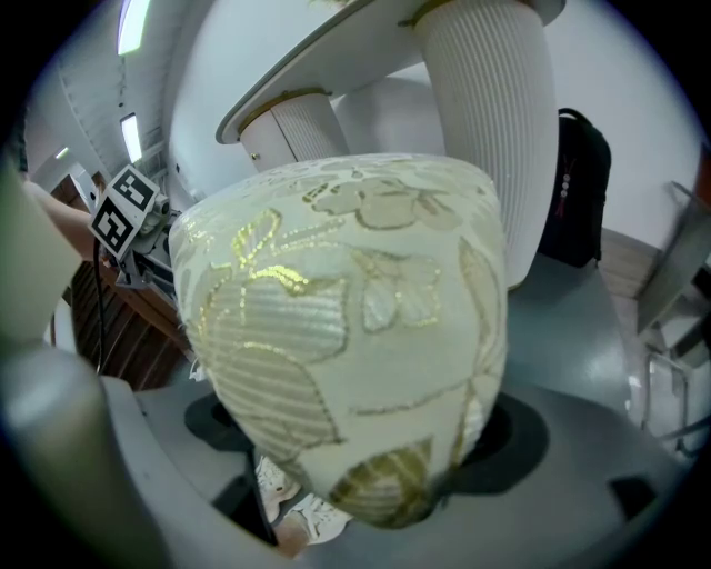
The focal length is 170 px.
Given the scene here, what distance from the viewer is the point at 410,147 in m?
0.516

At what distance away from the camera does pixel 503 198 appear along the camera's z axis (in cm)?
47.6

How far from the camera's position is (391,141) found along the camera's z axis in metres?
0.529

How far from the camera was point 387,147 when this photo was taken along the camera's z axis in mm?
559

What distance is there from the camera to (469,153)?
0.426 meters
